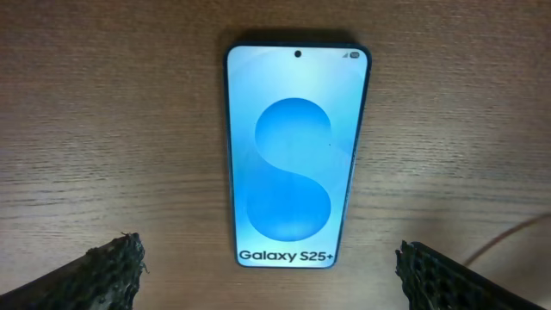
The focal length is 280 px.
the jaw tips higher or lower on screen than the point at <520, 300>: higher
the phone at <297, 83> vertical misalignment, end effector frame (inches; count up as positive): 1.6
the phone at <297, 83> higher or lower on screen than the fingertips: higher
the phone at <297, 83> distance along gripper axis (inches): 3.1
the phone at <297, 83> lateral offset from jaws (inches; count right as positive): 0.5
